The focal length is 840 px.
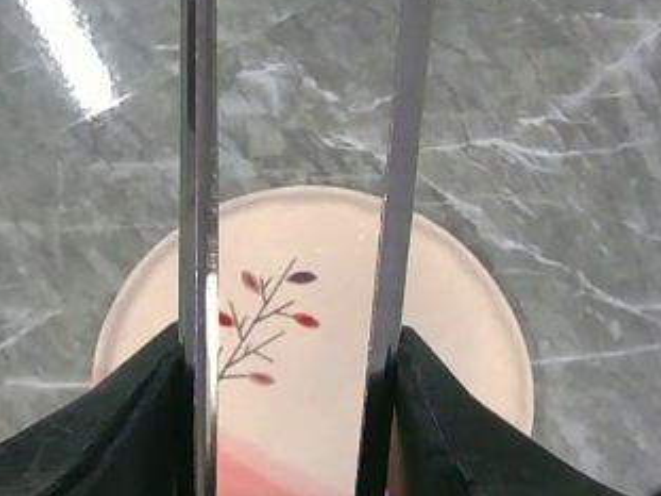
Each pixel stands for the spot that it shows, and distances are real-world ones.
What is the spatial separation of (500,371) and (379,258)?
0.079 meters

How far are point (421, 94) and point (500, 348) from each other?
4.83 inches

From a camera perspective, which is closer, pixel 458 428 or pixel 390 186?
pixel 458 428

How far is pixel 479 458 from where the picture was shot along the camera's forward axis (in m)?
0.087

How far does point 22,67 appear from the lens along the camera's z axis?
0.384 m

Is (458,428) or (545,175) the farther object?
(545,175)

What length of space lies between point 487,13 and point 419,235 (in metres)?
0.103

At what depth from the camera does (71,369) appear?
414mm

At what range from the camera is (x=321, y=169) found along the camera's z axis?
388mm

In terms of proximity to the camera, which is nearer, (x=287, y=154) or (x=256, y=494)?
(x=287, y=154)

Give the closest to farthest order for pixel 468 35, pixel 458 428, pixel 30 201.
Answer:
pixel 458 428 < pixel 468 35 < pixel 30 201

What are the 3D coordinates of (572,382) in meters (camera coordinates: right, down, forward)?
(0.116, 0.064, 0.404)

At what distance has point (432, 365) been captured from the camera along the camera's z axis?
121mm

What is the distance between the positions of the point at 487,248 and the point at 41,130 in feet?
0.710

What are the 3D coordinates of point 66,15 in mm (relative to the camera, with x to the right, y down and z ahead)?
(-121, -106, 379)

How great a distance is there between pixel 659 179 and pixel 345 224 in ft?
0.476

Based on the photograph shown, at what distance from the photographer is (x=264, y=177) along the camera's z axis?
390 mm

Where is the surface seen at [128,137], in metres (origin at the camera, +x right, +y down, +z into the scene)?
(-0.094, -0.052, 0.389)

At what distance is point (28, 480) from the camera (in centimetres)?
8.0

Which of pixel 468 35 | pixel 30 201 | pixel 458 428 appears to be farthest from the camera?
pixel 30 201

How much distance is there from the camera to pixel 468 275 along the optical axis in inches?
15.16

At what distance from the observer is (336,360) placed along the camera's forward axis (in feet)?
1.308

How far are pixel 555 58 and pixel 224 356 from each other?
20.6cm
